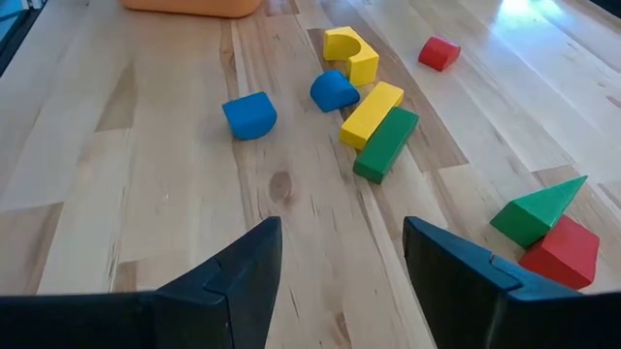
Prompt: If the image were rotated 90 degrees counterclockwise, would the yellow arch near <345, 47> be above or below the red block near <561, 257>?
Response: Below.

Prompt: Turning the picture a quarter turn counterclockwise, is the yellow arch then below or above the red block near <561, 257>?
Response: Below.

Prompt: If only the yellow bar near <384, 97> can be moved, which way, left or right, should it go in the camera image to line up with the gripper?
Response: Left.

Prompt: If the arm jogs its gripper a bit to the right in the camera image, does that move it away from or toward the yellow bar near <384, 97>?
Response: Toward.

